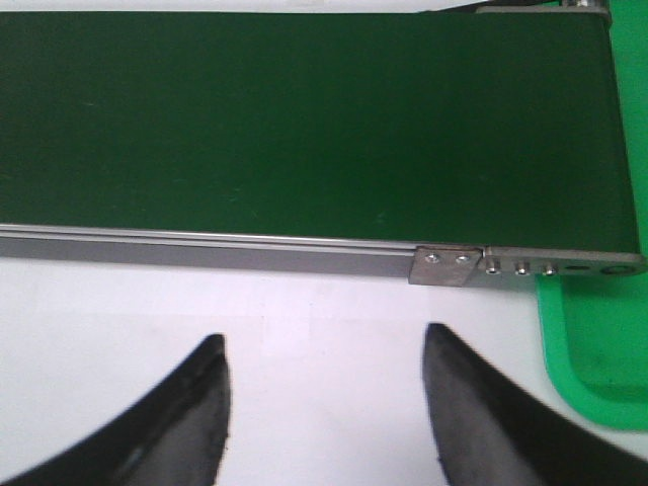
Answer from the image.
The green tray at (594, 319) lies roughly 25.0cm from the fingertips.
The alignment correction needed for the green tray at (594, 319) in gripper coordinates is 16.2cm right and 8.6cm down.
